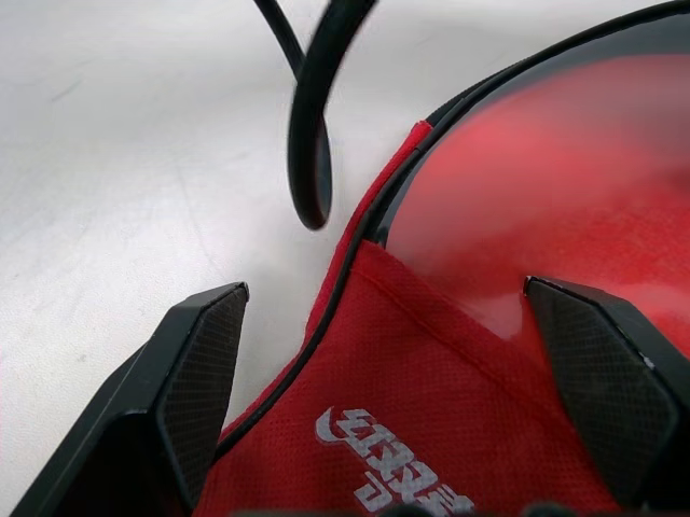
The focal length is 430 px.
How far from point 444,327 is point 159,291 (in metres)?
0.085

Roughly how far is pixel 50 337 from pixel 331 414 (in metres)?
0.088

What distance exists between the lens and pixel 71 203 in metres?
0.150

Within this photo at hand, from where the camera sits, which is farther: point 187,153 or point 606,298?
point 187,153

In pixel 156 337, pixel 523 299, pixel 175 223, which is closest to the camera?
pixel 156 337

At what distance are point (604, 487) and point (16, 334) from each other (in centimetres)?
15.1

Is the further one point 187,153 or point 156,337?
point 187,153

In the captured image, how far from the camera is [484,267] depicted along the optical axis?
105 mm

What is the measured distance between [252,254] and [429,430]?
0.240ft

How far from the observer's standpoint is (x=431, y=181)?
11.4 centimetres

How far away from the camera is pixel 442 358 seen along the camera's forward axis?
9.6 cm

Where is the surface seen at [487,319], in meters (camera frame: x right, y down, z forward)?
(0.035, 0.014, 0.100)

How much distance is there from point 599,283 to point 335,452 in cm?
7.3

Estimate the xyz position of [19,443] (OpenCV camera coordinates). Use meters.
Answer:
(-0.081, 0.047, 0.107)

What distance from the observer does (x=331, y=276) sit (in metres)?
0.111

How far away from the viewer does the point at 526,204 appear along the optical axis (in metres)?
0.110

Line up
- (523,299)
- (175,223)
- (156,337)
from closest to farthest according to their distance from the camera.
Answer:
(156,337) < (523,299) < (175,223)

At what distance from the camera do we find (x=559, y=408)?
86 mm

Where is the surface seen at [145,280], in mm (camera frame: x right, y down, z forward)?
(-60, 7, 131)

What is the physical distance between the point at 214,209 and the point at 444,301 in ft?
0.273

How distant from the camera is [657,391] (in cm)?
6.1

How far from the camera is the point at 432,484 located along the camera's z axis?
0.280ft
